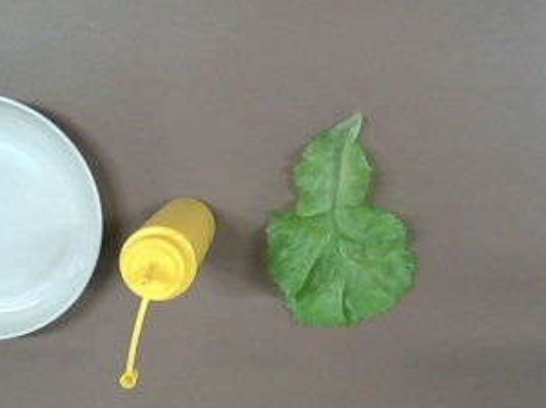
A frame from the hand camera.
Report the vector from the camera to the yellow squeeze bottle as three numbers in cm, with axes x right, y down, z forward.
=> (-6.6, 2.1, 42.3)
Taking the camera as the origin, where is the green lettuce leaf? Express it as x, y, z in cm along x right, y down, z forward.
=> (4.8, 2.0, 55.4)
